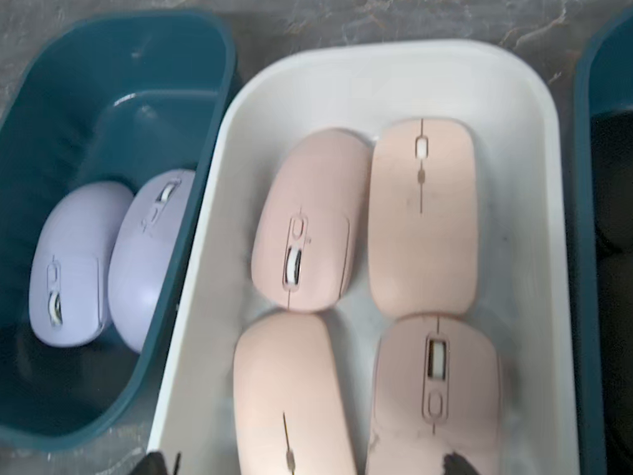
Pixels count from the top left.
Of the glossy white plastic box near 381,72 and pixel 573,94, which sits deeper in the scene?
the glossy white plastic box near 381,72
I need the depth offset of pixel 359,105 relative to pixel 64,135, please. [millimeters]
roughly -69 mm
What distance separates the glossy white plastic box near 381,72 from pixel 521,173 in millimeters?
roughly 84 mm
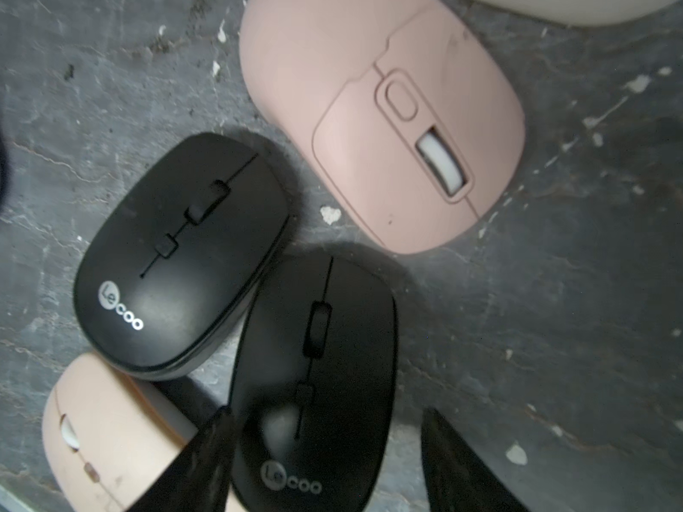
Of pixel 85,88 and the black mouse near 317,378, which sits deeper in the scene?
pixel 85,88
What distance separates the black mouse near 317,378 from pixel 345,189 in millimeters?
roughly 59 mm
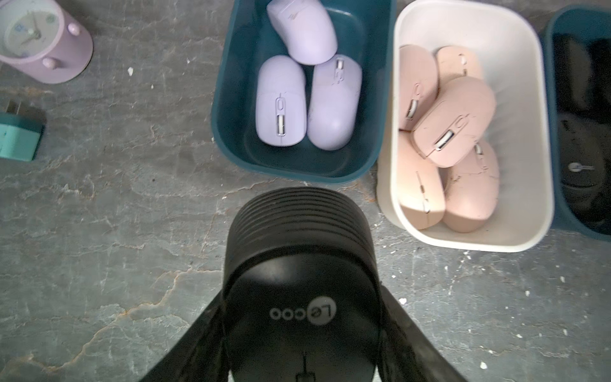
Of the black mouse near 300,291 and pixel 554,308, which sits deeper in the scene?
pixel 554,308
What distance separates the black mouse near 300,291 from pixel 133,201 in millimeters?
roughly 270 mm
